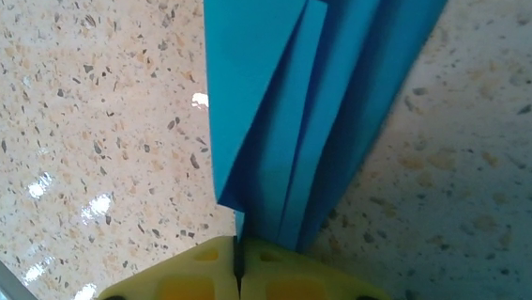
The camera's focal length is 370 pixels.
sideways move needed to align with the paper plane at (309, 31), in centimeters?
Right by 1.3 centimetres

How far does the hand need to go straight ahead to be even with the paper plane at (309, 31), in centimeters?
0.6 centimetres

